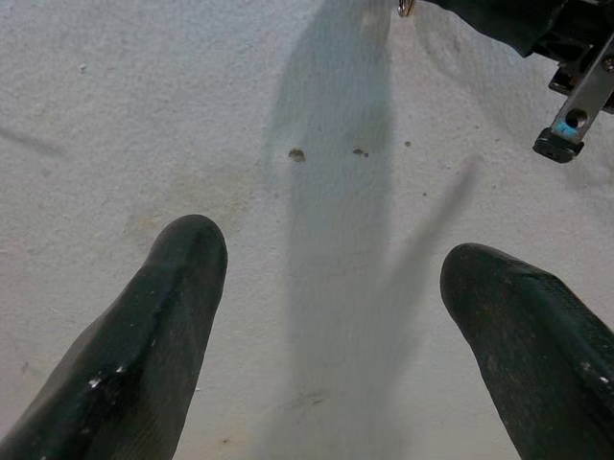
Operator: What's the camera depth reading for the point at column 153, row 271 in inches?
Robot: 2.9 inches
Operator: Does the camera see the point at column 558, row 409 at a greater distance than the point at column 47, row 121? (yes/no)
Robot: no
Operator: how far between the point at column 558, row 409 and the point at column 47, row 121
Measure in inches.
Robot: 8.7 inches
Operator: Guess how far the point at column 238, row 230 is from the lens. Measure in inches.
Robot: 9.0 inches
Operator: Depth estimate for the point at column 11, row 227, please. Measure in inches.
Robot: 8.0 inches
